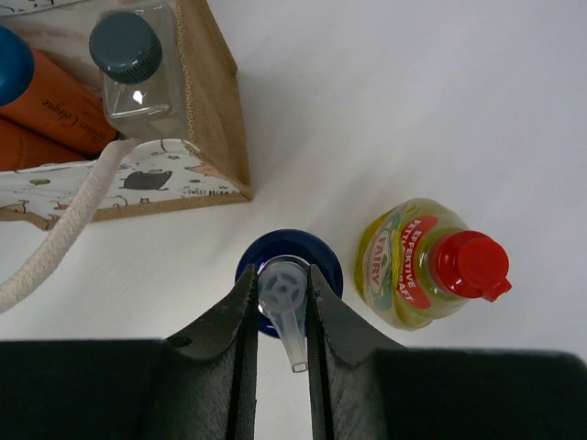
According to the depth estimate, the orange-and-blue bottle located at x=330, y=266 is 18.9 cm from the camera.
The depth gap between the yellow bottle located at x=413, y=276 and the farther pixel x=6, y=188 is 5.9 cm.
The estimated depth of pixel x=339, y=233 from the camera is 35.3 cm.
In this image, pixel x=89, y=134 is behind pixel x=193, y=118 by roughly 12.1 cm.
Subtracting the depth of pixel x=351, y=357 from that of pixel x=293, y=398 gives 27.5 cm.
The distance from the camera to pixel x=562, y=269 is 34.0 cm.
